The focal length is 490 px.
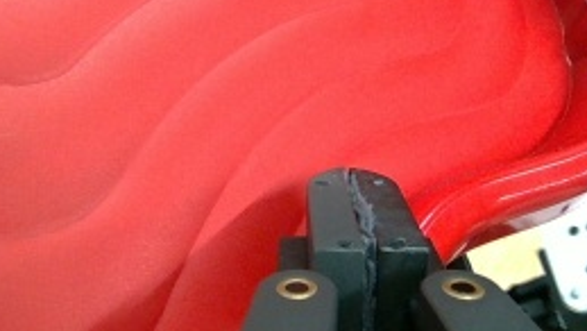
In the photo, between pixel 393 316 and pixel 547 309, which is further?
pixel 547 309

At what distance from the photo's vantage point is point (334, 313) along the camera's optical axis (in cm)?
6.7

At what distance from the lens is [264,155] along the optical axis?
13.0cm

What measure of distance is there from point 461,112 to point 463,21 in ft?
0.104

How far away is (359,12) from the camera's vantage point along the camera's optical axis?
15.1 centimetres

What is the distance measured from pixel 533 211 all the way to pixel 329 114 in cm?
6.2

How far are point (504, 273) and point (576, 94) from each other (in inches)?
13.92

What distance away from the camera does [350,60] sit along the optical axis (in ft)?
0.484

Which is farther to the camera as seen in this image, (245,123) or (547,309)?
(547,309)

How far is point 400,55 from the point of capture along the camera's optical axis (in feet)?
0.507

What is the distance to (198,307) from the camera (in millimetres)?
111

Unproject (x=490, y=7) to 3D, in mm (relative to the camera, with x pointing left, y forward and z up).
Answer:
(-67, 169, 53)

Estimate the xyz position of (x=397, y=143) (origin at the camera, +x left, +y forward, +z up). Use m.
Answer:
(-0.030, 0.144, 0.006)

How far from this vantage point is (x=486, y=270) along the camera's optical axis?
0.479 metres

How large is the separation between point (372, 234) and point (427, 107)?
7.9 centimetres

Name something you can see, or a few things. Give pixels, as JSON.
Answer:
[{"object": "red lid", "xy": [100, 137]}]

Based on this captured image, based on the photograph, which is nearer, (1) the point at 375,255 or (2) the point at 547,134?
(1) the point at 375,255

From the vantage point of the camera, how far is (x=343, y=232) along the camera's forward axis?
8.4cm
